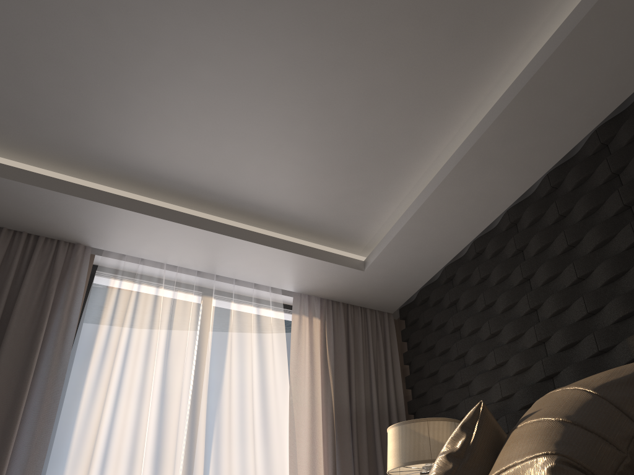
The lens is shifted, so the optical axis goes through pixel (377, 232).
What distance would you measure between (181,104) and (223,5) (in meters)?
0.66

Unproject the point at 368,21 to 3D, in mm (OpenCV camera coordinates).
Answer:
(-39, -962, 2490)

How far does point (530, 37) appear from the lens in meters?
2.62

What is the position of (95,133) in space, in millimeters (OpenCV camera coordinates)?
(-1541, -542, 2986)

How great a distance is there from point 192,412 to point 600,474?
2.86m

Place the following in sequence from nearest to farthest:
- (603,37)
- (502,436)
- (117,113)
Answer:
(502,436)
(603,37)
(117,113)

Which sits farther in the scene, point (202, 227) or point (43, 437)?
point (202, 227)

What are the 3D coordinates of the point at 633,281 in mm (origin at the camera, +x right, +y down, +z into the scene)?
(1197, 229, 2539)

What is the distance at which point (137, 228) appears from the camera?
3466 mm

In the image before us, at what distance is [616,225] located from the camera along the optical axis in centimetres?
270

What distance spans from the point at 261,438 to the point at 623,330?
2.45 m

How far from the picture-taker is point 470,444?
1719mm

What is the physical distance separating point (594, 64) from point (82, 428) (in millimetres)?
3363

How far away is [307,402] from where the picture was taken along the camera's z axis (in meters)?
3.97

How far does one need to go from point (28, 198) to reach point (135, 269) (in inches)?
32.5

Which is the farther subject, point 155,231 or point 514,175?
point 155,231

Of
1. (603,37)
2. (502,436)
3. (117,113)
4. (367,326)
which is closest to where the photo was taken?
(502,436)

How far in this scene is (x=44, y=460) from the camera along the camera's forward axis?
9.52 ft

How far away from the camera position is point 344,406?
4.07 m

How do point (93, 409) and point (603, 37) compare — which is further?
point (93, 409)

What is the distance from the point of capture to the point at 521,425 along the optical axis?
161 centimetres

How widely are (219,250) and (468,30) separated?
2200 mm

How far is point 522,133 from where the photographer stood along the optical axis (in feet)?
9.59
